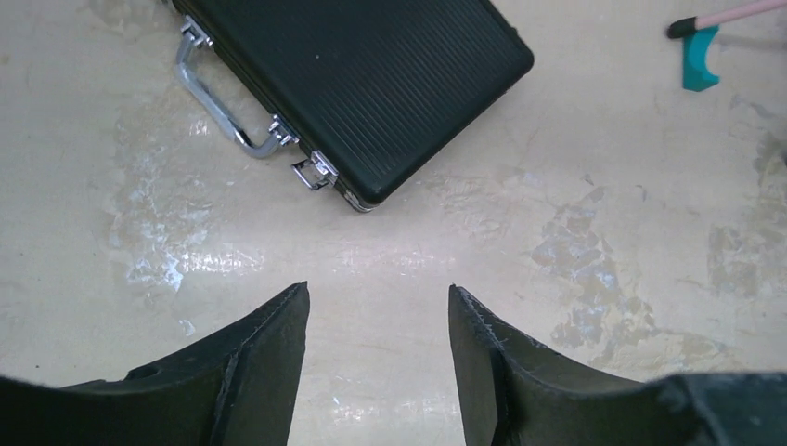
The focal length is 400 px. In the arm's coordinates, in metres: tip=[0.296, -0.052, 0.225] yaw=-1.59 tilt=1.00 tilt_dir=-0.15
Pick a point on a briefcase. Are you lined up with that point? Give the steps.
Briefcase: at (370, 73)
Where the gripper would land if lowered vertically: (337, 288)
Gap right in the image ~ 0.016 m
Gap up in the image ~ 0.168 m
Image right, in the arm's axes = (cos(yaw), sin(yaw)) = (cos(-1.59), sin(-1.59)) = (-0.019, -1.000)
Image up, in the arm's axes = (-sin(yaw), cos(yaw)) = (1.000, -0.019)
Move = gap right * image right + gap up * image up = 0.016 * (-0.019, -1.000) + 0.168 * (1.000, -0.019) = (0.168, -0.019) m
Target = tip + move = (0.296, -0.052) + (0.168, -0.019) = (0.464, -0.071) m
Distance to move = sqrt(0.168**2 + (-0.019)**2) = 0.169 m
Lined up (within 0.02 m)? 0.169 >= 0.02, so no
